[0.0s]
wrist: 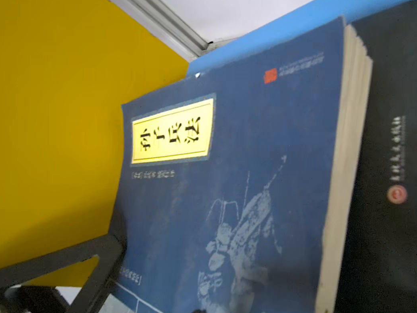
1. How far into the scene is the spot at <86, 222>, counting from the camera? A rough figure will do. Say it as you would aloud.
twenty-two centimetres
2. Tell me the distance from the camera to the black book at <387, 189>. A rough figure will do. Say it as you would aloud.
nine centimetres
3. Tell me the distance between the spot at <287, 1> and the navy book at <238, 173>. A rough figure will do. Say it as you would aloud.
thirty-eight centimetres
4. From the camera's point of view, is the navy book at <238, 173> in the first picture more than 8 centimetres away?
yes
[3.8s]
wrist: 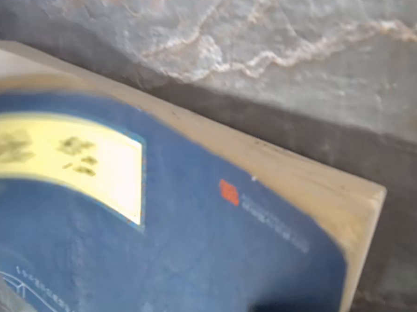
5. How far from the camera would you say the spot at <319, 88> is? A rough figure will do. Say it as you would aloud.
eight centimetres
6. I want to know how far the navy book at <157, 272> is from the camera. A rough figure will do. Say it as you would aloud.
twelve centimetres
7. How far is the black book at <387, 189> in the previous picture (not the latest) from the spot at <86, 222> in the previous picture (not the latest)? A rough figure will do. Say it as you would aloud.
twenty centimetres
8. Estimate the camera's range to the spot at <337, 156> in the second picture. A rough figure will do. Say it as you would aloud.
eight centimetres
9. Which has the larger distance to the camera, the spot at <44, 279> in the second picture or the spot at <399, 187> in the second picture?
the spot at <44, 279> in the second picture
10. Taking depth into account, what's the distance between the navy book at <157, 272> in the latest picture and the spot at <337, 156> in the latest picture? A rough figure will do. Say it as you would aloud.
eight centimetres
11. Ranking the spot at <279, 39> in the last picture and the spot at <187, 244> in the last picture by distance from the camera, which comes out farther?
the spot at <187, 244> in the last picture
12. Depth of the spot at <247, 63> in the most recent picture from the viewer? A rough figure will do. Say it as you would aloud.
ten centimetres
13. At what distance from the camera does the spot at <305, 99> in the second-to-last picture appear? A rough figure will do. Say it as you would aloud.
nine centimetres
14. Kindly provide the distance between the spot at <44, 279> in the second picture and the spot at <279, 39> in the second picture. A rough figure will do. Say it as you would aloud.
fifteen centimetres
